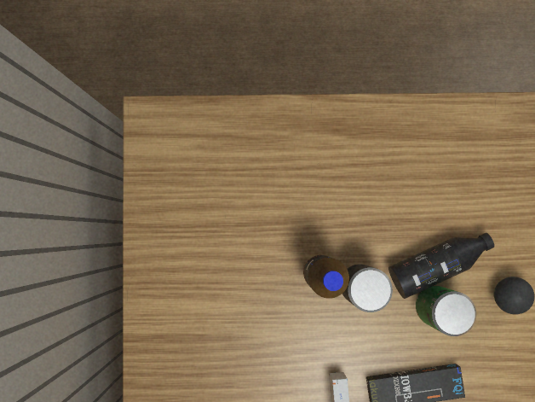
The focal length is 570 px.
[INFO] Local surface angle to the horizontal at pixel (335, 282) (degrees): 0
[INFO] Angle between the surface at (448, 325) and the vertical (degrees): 90
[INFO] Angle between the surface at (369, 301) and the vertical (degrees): 90
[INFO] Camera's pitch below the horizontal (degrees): 87
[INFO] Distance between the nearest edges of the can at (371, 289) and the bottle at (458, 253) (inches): 0.8
